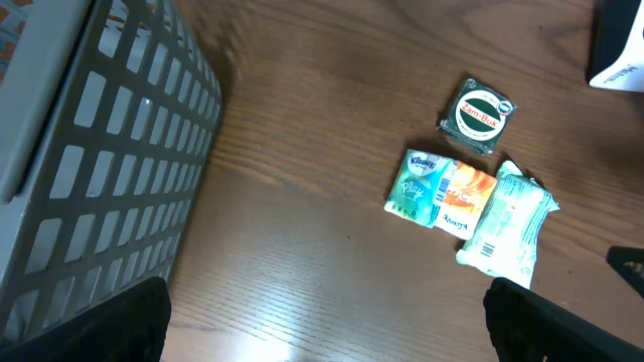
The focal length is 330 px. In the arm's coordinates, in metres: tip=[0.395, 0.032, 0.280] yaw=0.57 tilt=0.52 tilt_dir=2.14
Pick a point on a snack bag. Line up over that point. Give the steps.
Snack bag: at (499, 250)
Spot straight below the gripper: (324, 226)
Gap right in the picture ≈ 0.187 m
Gap up in the picture ≈ -0.023 m
Picture right, in the arm's axes = (cos(yaw), sin(yaw)) = (cos(0.57), sin(0.57)) = (0.842, 0.540)
Picture up, in the arm's axes = (-sin(yaw), cos(yaw)) = (-0.540, 0.842)
Move = gap right × picture right + gap up × picture up = 0.187 × (0.842, 0.540) + (-0.023) × (-0.540, 0.842) = (0.170, 0.082) m
Goal = tip + move = (0.395, 0.032) + (0.170, 0.082) = (0.565, 0.114) m
Distance to move = √(0.170² + 0.082²) = 0.189 m
Already lined up (within 0.02 m)? 0.189 ≥ 0.02, so no
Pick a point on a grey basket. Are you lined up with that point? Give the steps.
Grey basket: at (104, 157)
Spot straight below the gripper: (324, 226)
Gap right in the picture ≈ -0.123 m
Gap up in the picture ≈ 0.051 m
Picture right, in the arm's axes = (cos(yaw), sin(yaw)) = (cos(0.57), sin(0.57)) = (0.842, 0.540)
Picture up, in the arm's axes = (-sin(yaw), cos(yaw)) = (-0.540, 0.842)
Move = gap right × picture right + gap up × picture up = -0.123 × (0.842, 0.540) + 0.051 × (-0.540, 0.842) = (-0.131, -0.023) m
Goal = tip + move = (0.395, 0.032) + (-0.131, -0.023) = (0.264, 0.009) m
Distance to move = √((-0.131)² + (-0.023)²) = 0.133 m
Lined up (within 0.02 m)? 0.133 ≥ 0.02, so no
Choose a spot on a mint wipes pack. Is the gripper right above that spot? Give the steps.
Mint wipes pack: at (426, 172)
Spot straight below the gripper: (324, 226)
Gap right in the picture ≈ 0.106 m
Gap up in the picture ≈ 0.060 m
Picture right, in the arm's axes = (cos(yaw), sin(yaw)) = (cos(0.57), sin(0.57)) = (0.842, 0.540)
Picture up, in the arm's axes = (-sin(yaw), cos(yaw)) = (-0.540, 0.842)
Move = gap right × picture right + gap up × picture up = 0.106 × (0.842, 0.540) + 0.060 × (-0.540, 0.842) = (0.057, 0.108) m
Goal = tip + move = (0.395, 0.032) + (0.057, 0.108) = (0.452, 0.140) m
Distance to move = √(0.057² + 0.108²) = 0.122 m
Lined up (within 0.02 m)? 0.122 ≥ 0.02, so no
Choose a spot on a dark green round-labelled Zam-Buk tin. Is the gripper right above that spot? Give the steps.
Dark green round-labelled Zam-Buk tin: at (481, 110)
Spot straight below the gripper: (324, 226)
Gap right in the picture ≈ 0.173 m
Gap up in the picture ≈ 0.131 m
Picture right, in the arm's axes = (cos(yaw), sin(yaw)) = (cos(0.57), sin(0.57)) = (0.842, 0.540)
Picture up, in the arm's axes = (-sin(yaw), cos(yaw)) = (-0.540, 0.842)
Move = gap right × picture right + gap up × picture up = 0.173 × (0.842, 0.540) + 0.131 × (-0.540, 0.842) = (0.075, 0.204) m
Goal = tip + move = (0.395, 0.032) + (0.075, 0.204) = (0.470, 0.236) m
Distance to move = √(0.075² + 0.204²) = 0.217 m
Lined up (within 0.02 m)? 0.217 ≥ 0.02, so no
